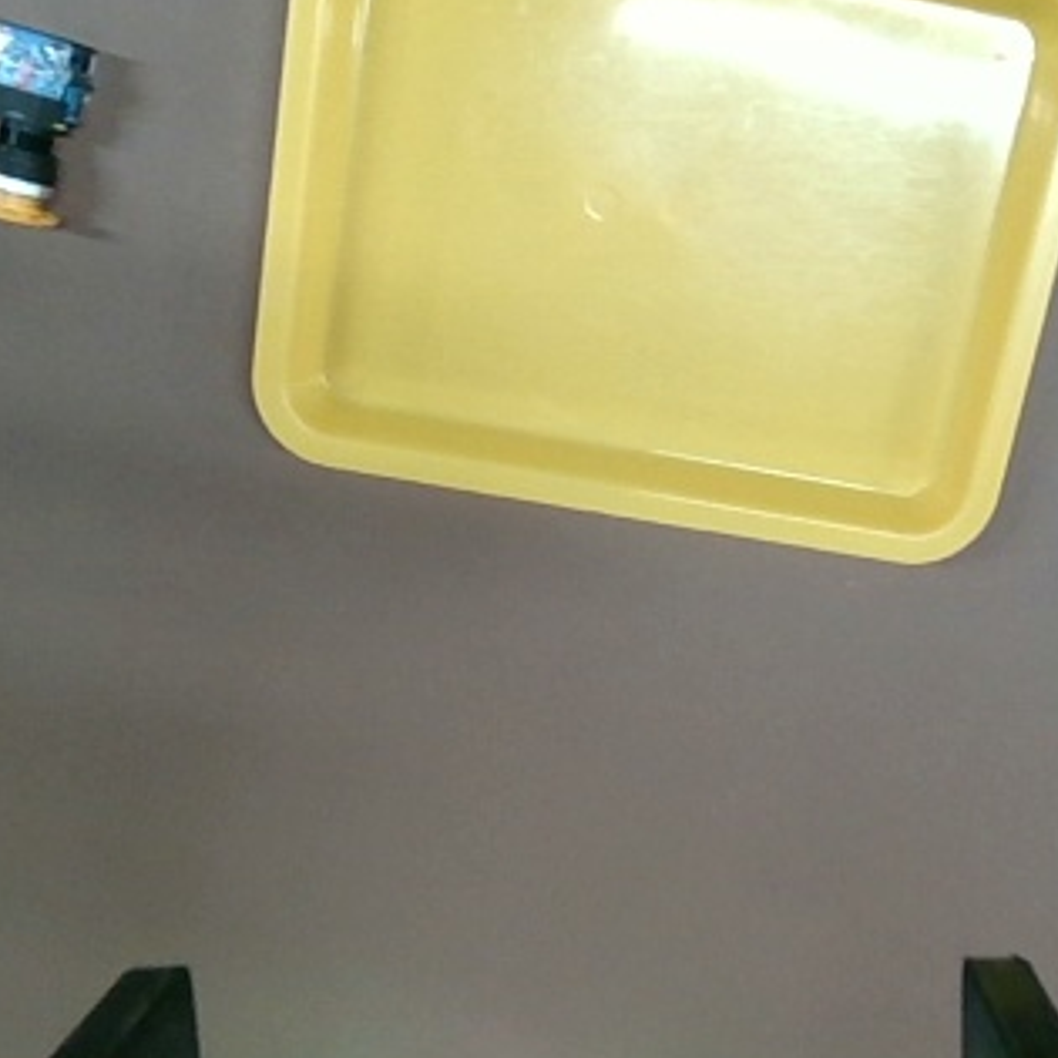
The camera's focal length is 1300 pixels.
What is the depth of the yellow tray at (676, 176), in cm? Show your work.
Real size ≈ 32.7 cm
Opposite edges: (281, 126), (1052, 276)
Apparent size = √((1052 - 281)² + (276 - 126)²) = 785 px
Distance = focal length · real size / apparent size = 1300 · 32.7 / 785 = 54.2 cm
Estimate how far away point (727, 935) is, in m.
0.665
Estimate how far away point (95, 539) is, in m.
0.608
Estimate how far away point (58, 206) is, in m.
0.568
